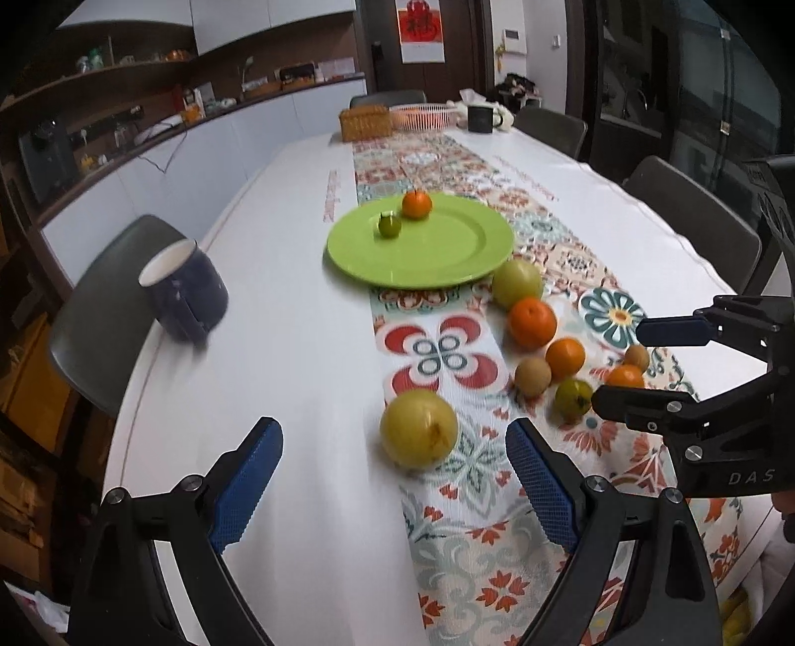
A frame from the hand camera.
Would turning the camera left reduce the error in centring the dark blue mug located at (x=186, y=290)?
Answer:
yes
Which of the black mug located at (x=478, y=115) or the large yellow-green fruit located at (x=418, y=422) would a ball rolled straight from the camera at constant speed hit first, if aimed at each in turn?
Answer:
the large yellow-green fruit
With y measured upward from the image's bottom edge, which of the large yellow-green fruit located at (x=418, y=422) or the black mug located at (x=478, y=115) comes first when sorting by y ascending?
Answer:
the large yellow-green fruit
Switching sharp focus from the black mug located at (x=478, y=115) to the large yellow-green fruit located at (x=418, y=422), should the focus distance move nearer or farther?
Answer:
nearer
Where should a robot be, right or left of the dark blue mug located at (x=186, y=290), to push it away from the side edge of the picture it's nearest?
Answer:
left
